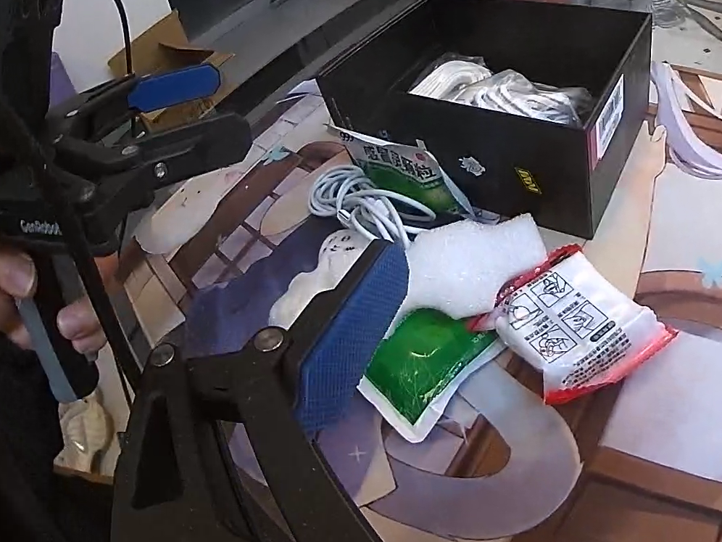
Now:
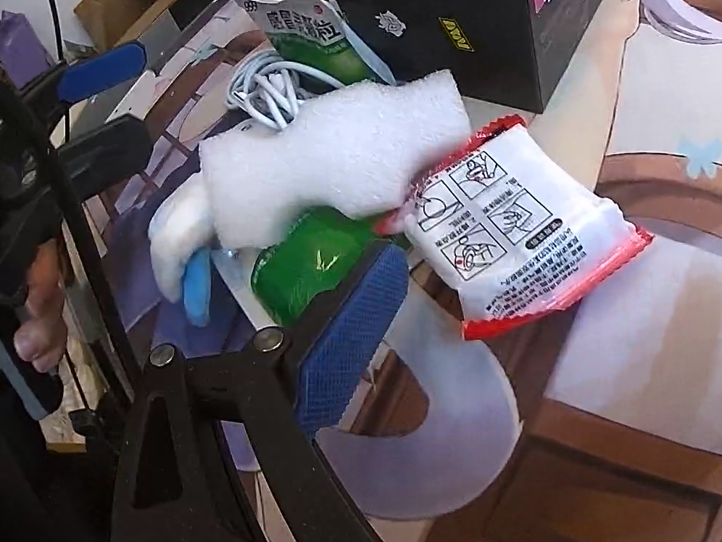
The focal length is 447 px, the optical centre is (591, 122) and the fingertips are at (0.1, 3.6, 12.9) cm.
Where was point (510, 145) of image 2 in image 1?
[573, 267]
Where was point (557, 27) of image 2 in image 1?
[604, 173]
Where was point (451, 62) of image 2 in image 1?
[525, 202]
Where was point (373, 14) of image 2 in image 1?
[457, 157]
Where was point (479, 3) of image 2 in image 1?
[548, 161]
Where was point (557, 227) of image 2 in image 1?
[612, 326]
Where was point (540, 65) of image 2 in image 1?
[594, 208]
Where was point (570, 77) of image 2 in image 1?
[612, 209]
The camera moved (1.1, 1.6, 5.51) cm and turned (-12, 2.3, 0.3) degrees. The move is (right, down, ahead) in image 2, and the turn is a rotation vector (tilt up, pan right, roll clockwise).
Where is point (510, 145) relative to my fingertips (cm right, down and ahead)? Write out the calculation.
In image 1: (573, 267)
Lens distortion: small
With the camera's turn undone = (573, 267) rotated by (12, -2.3, -0.3) degrees = (557, 169)
Disparity in x = 557 − 510 = 47 px
Pixels from centre = 557 − 591 = -34 px
Depth = (focal length × move right − pixels from centre × move ahead) ÷ disparity = (447 × 1.1 − (-34) × 5.51) ÷ 47 = (491.7 − (-187.34)) ÷ 47 = 679.04 ÷ 47 = 14.4 cm
Right of the camera = (x − centre x) × depth ÷ focal length = (510 − 591) × 14.4 ÷ 447 = -2.6 cm
Down from the camera = (y − centre y) × depth ÷ focal length = (145 − 122) × 14.4 ÷ 447 = 0.7 cm
From the fingertips = (right, down, depth) − fingertips = (-2.6, 0.7, 14.4) − (0.1, 3.6, 12.9) = (-2.7, -2.9, 1.5) cm
Would the fingertips close on that exact spot? no
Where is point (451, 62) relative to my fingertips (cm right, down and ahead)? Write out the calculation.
In image 1: (525, 202)
Lens distortion: small
With the camera's turn undone = (525, 202) rotated by (12, -2.3, -0.3) degrees = (508, 108)
Disparity in x = 508 − 451 = 57 px
Pixels from centre = 508 − 591 = -83 px
Depth = (focal length × move right − pixels from centre × move ahead) ÷ disparity = (447 × 1.1 − (-83) × 5.51) ÷ 57 = (491.7 − (-457.33)) ÷ 57 = 949.03 ÷ 57 = 16.6 cm
Right of the camera ≈ -5.4 cm
Down from the camera ≈ -2.3 cm
From the fingertips = (right, down, depth) − fingertips = (-5.4, -2.3, 16.6) − (0.1, 3.6, 12.9) = (-5.5, -5.9, 3.7) cm
Would the fingertips close on that exact spot? no
